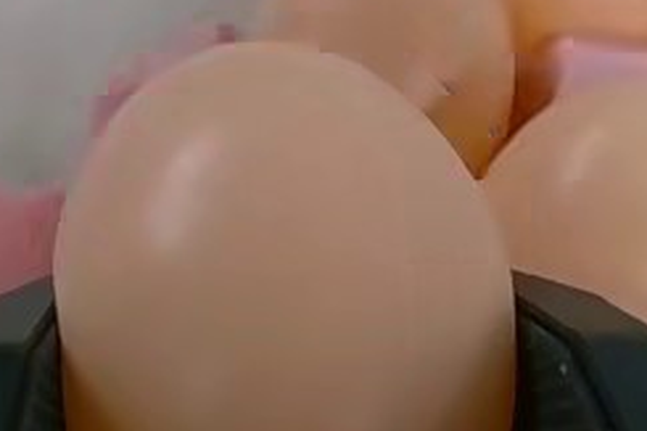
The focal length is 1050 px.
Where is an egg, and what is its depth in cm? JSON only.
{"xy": [283, 276], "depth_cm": 7.6}
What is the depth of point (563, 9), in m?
0.15
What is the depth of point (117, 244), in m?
0.08
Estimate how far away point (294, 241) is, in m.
0.08
